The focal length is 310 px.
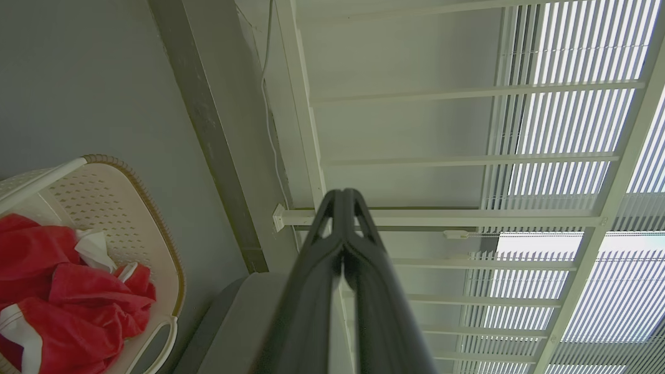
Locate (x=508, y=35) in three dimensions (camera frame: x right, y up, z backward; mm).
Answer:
(421, 363, -709)

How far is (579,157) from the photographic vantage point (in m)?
0.767

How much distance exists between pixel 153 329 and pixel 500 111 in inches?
34.57

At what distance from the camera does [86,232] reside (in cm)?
42.6

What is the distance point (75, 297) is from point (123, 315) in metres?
0.062

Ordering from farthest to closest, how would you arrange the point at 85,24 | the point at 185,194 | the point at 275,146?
1. the point at 275,146
2. the point at 185,194
3. the point at 85,24

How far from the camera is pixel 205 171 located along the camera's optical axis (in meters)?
0.762

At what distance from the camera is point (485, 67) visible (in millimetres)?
886

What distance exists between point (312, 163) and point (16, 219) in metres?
0.628

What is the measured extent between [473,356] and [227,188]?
4.166 feet

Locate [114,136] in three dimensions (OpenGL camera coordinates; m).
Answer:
(-0.372, 0.086, -0.504)

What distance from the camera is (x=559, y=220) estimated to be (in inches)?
34.27

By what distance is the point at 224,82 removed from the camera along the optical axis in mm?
724

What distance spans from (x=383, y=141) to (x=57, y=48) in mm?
873

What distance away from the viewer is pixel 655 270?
1030mm

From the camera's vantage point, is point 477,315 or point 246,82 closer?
point 246,82

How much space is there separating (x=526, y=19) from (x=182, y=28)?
76.4 cm

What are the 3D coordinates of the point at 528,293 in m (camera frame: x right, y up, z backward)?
(0.718, -0.390, -1.105)

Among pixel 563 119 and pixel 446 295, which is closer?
pixel 563 119

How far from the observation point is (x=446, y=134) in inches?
40.04

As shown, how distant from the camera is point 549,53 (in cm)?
69.8

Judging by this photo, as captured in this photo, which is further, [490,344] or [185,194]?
[490,344]

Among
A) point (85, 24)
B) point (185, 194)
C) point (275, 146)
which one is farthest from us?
point (275, 146)
